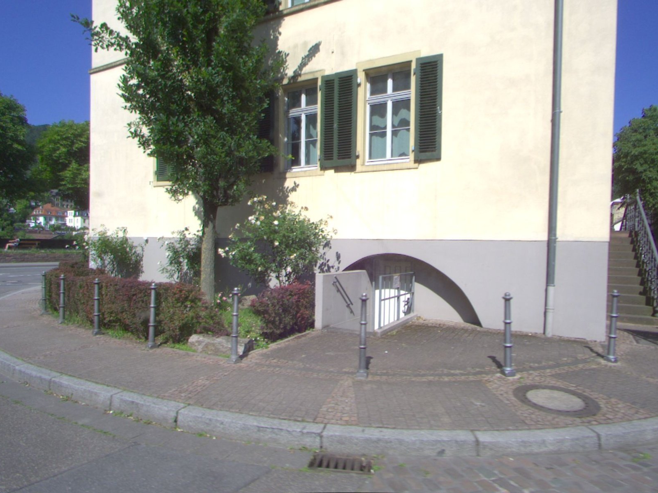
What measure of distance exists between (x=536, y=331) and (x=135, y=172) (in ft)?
35.5

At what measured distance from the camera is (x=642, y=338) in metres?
6.63

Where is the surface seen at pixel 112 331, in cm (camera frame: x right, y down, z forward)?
(-356, 136, 682)

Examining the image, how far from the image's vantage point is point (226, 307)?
807 cm

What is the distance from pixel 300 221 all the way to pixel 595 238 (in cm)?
500

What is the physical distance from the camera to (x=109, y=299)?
6.74m

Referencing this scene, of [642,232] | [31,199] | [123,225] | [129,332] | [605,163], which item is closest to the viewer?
[605,163]

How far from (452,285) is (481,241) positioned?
1076mm

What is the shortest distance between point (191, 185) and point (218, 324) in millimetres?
2682

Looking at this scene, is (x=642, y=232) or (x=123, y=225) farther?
(x=123, y=225)

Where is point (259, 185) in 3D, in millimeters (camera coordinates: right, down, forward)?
(-1597, -1345, 9438)

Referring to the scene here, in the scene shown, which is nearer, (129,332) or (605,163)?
(605,163)

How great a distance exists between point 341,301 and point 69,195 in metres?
47.2

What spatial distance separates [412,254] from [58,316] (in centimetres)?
752

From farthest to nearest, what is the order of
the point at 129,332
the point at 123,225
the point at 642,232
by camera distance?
the point at 123,225, the point at 642,232, the point at 129,332

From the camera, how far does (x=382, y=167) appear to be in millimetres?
7887

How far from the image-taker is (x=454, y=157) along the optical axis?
284 inches

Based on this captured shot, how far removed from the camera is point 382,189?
789 centimetres

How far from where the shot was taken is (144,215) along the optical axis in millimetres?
11498

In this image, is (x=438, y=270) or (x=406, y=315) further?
(x=406, y=315)

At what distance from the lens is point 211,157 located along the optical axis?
24.7 feet

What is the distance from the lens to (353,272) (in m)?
8.68

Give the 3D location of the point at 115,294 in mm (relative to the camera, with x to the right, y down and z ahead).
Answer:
(-3384, 732, 6570)
